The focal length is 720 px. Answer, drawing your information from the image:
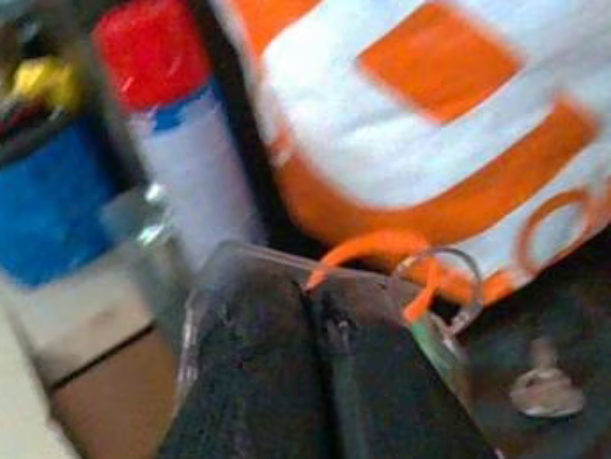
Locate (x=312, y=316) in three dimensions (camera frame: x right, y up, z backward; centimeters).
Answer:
(0.1, -1.0, -8.3)

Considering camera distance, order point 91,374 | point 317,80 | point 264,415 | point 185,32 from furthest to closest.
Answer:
point 91,374, point 185,32, point 317,80, point 264,415

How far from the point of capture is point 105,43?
40.4 centimetres

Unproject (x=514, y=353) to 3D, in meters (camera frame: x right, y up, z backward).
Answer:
(0.116, -0.070, -0.405)

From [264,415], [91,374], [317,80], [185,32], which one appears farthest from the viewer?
[91,374]

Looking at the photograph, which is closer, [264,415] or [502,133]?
[264,415]

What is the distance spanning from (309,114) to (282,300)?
29.7cm

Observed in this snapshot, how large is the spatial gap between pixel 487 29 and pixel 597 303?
174 mm

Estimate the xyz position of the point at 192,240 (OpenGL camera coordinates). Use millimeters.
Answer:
(-77, -8, -479)

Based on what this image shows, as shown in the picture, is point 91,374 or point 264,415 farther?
point 91,374

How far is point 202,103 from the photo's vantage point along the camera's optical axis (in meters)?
0.429

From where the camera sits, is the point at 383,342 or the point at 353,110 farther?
the point at 353,110

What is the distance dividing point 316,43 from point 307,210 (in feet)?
0.387

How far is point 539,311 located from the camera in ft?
1.385

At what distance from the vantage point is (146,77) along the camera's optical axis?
1.343 feet

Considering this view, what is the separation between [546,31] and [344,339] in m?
0.310

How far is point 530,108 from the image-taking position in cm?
35.9

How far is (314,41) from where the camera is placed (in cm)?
34.7

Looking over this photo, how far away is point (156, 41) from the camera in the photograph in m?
0.402

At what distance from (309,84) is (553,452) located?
0.218 m

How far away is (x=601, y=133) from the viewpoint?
0.380 m

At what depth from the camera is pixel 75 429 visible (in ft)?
2.712

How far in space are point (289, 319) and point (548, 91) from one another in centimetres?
31.3
